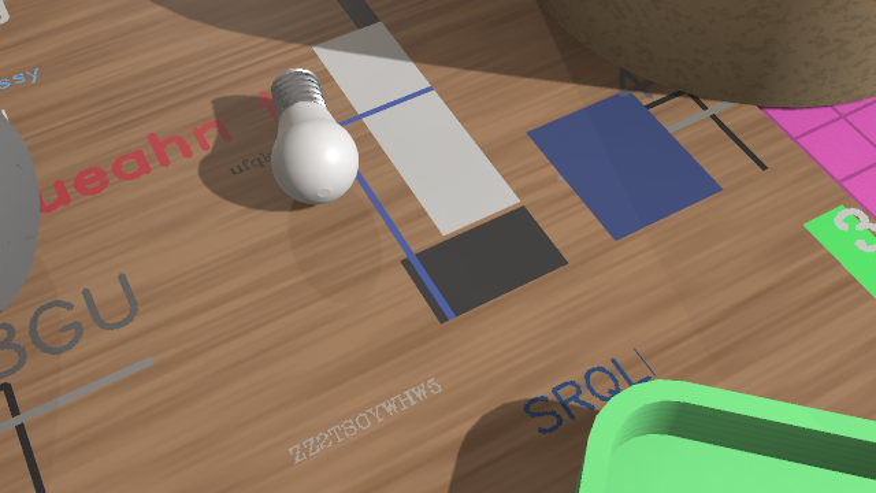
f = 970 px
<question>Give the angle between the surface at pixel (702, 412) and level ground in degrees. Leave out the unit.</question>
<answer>89</answer>
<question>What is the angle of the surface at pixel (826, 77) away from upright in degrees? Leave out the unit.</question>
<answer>11</answer>
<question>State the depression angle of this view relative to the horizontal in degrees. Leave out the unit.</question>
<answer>54</answer>
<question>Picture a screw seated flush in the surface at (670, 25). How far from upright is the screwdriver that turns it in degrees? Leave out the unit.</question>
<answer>79</answer>
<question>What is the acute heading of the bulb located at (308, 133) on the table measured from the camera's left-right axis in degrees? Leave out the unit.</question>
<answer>75</answer>
